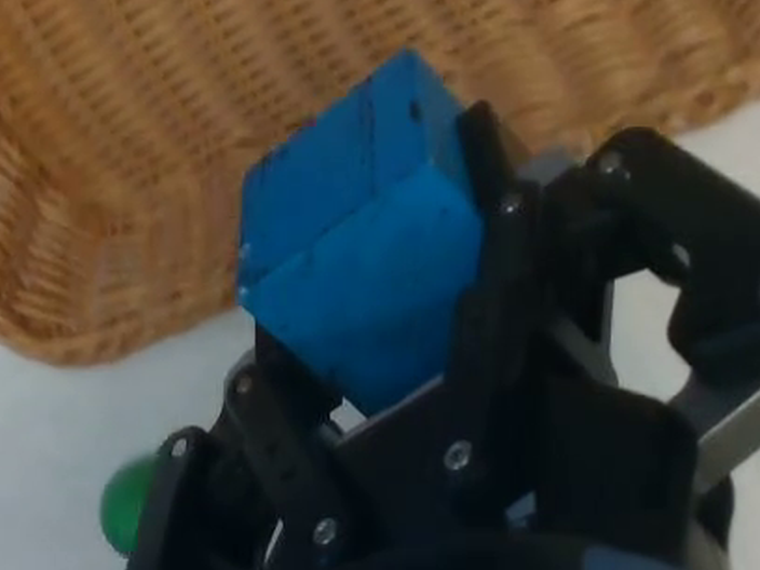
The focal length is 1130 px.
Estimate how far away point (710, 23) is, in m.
0.327
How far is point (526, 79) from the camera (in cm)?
35.4
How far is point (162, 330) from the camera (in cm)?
39.1
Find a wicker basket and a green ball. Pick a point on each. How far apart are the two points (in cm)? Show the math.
Wicker basket: pixel (47, 94), depth ≈ 39.4 cm
Green ball: pixel (122, 503), depth ≈ 47.8 cm
Offset across the image ≈ 15.2 cm
Depth offset = 47.8 - 39.4 = 8.4 cm
Total distance = sqrt(offset across the image^2 + depth offset^2) = sqrt(15.2^2 + 8.4^2) = 17.4 cm
